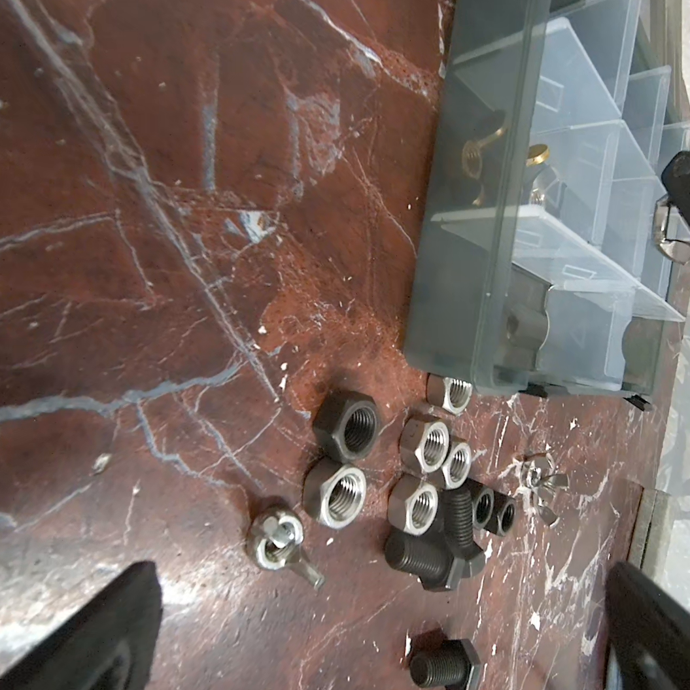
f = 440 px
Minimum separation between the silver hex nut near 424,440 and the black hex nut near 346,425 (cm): 3.2
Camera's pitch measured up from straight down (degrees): 42
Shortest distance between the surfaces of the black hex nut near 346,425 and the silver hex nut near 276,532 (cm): 2.4
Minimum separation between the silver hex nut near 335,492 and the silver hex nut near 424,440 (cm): 3.4
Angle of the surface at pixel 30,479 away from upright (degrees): 90
